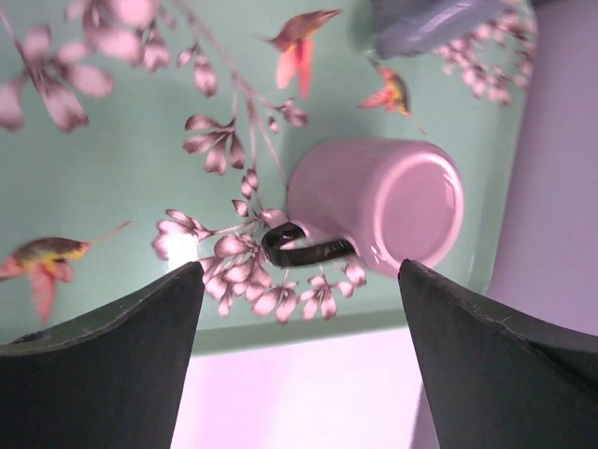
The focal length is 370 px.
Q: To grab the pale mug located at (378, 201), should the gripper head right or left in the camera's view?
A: right
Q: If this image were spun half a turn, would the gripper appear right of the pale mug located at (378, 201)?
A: yes
